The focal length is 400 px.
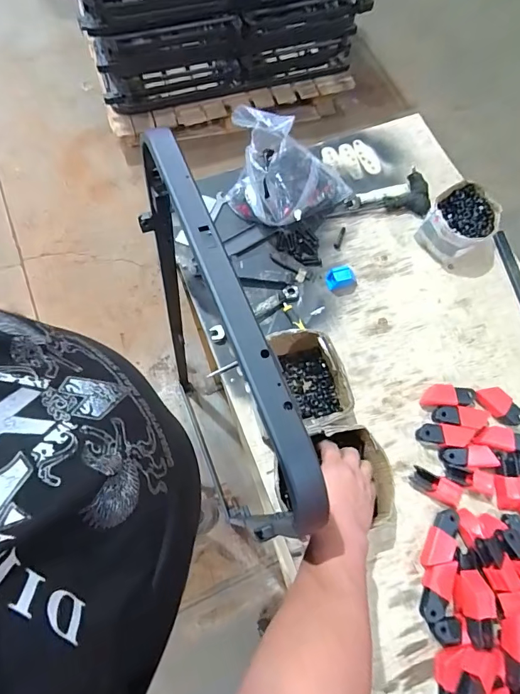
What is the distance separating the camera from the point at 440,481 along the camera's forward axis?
2.039 ft

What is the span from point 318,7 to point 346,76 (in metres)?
0.38

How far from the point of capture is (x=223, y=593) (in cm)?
124.5

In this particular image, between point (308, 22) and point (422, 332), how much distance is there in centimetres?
162.4

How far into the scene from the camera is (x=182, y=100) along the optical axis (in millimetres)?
1752

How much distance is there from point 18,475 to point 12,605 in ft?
0.22

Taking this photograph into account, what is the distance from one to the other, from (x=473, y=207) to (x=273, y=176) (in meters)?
0.39

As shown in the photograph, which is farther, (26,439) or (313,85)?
(313,85)

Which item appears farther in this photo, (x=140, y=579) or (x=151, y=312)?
(x=151, y=312)

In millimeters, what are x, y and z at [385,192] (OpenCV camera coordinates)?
(260, -320, 827)

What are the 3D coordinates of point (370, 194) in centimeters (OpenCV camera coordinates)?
(22.6, -31.3, 82.3)

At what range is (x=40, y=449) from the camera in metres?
0.24

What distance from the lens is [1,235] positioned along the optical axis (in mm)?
1793

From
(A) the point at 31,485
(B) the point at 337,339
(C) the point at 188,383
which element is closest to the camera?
(A) the point at 31,485

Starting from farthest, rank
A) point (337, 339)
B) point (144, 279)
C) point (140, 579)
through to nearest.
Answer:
1. point (144, 279)
2. point (337, 339)
3. point (140, 579)

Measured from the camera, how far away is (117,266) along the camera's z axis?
162.6 centimetres

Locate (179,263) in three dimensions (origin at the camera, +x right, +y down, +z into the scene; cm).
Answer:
(-15.3, -15.8, 75.9)

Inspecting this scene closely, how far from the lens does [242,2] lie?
148.0 centimetres

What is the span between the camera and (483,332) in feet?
2.45

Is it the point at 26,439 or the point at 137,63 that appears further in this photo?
the point at 137,63

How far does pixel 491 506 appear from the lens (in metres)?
0.65

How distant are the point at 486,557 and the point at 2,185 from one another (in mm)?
2136

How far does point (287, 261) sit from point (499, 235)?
0.43m
